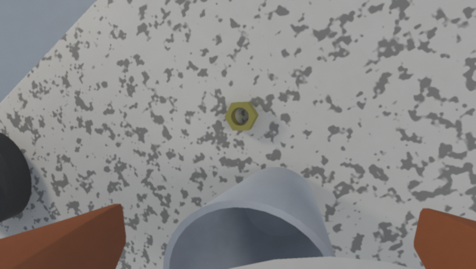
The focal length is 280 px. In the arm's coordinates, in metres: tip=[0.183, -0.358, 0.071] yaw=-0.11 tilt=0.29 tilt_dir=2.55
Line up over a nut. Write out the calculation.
Nut: pixel (233, 120)
Where the gripper would land: (274, 212)
Error right in the image ≈ -0.041 m
Error up in the image ≈ 0.026 m
Image right, in the arm's axes = (cos(yaw), sin(yaw)) = (cos(-0.11), sin(-0.11)) = (0.994, -0.110)
Image up, in the arm's axes = (-sin(yaw), cos(yaw)) = (0.110, 0.994)
Move = error right × image right + error up × image up = -0.041 × (0.994, -0.110) + 0.026 × (0.110, 0.994) = (-0.038, 0.030) m
New position = tip + move = (0.183, -0.358) + (-0.038, 0.030) = (0.145, -0.328) m
Length of the move = √((-0.038)² + 0.030²) = 0.048 m
Lined up before the move (within 0.02 m)? 0.048 ≥ 0.02, so no
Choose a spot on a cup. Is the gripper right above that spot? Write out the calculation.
Cup: pixel (251, 227)
Where the gripper would land: (274, 212)
Error right in the image ≈ -0.027 m
Error up in the image ≈ -0.052 m
Image right, in the arm's axes = (cos(yaw), sin(yaw)) = (cos(-0.11), sin(-0.11)) = (0.994, -0.110)
Image up, in the arm's axes = (-sin(yaw), cos(yaw)) = (0.110, 0.994)
Move = error right × image right + error up × image up = -0.027 × (0.994, -0.110) + (-0.052) × (0.110, 0.994) = (-0.033, -0.049) m
New position = tip + move = (0.183, -0.358) + (-0.033, -0.049) = (0.150, -0.407) m
Length of the move = √((-0.033)² + (-0.049)²) = 0.059 m
Lined up (within 0.02 m)? 0.059 ≥ 0.02, so no
